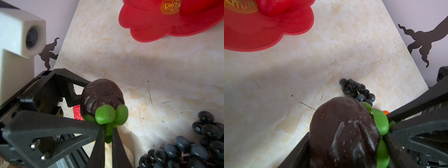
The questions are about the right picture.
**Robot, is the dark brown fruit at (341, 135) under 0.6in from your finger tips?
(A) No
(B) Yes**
A

